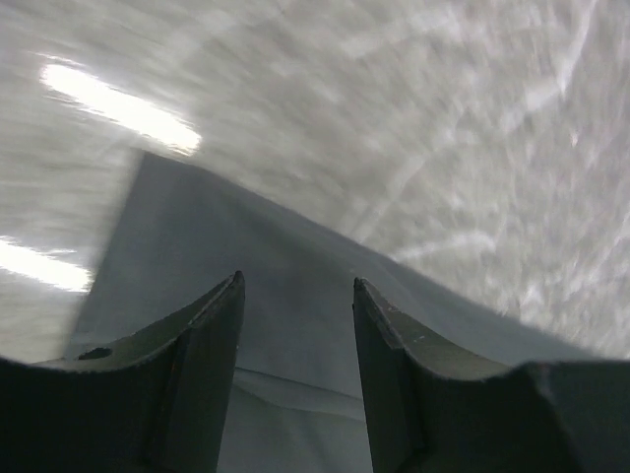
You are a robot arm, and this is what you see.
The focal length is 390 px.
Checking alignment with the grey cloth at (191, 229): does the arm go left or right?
left
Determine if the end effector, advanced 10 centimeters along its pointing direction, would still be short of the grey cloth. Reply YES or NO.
NO
